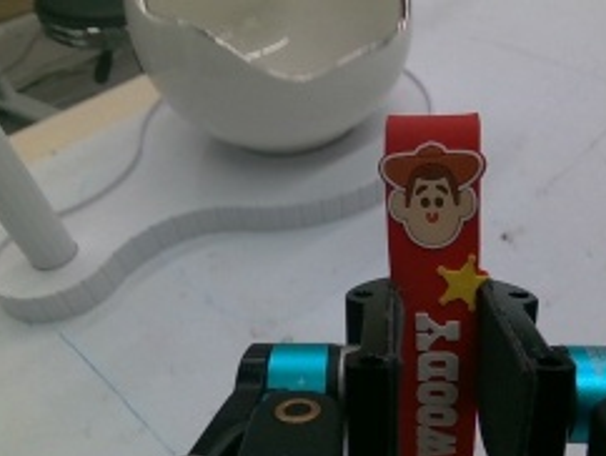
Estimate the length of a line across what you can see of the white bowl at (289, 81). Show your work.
Physical span: about 11.6 cm
Edge pixels: (151, 76), (399, 76)
Span in pixels = 399 - 151 = 248 px
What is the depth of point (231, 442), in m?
0.071
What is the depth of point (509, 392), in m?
0.081
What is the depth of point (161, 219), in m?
0.255
